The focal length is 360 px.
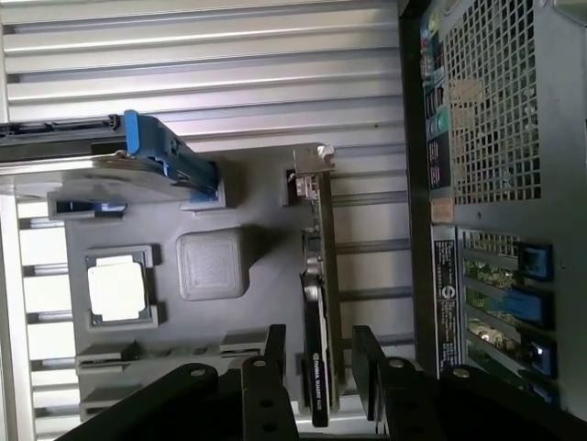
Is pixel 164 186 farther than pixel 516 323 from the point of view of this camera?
Yes

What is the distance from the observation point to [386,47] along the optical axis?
294mm

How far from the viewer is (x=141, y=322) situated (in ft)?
0.919

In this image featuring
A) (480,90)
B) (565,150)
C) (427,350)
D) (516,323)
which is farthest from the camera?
(427,350)

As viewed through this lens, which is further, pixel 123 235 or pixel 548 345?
pixel 123 235

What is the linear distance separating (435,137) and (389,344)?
0.168 m

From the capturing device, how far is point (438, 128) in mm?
255

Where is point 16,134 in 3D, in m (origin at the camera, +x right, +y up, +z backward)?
(-0.109, 0.035, -0.141)

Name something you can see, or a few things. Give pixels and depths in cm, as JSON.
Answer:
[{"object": "square silver CPU", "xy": [116, 291], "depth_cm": 27.6}, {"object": "hard drive", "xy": [83, 170], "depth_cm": 14.9}, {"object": "gpu", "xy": [316, 303], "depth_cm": 21.6}, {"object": "grey tray", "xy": [266, 240], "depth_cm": 29.1}, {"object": "silver bracket", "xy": [312, 165], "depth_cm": 17.0}]

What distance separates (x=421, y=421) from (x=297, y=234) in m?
0.219

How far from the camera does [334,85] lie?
29.6 cm

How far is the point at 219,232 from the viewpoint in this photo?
15.4cm

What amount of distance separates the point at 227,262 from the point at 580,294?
136mm

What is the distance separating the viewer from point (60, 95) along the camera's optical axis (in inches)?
11.72

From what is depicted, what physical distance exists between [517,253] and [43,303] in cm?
34.5

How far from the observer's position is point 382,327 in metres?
0.298

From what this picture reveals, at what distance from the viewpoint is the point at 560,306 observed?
0.143m

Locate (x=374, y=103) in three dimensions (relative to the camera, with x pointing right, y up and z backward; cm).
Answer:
(6.7, 10.0, -29.6)
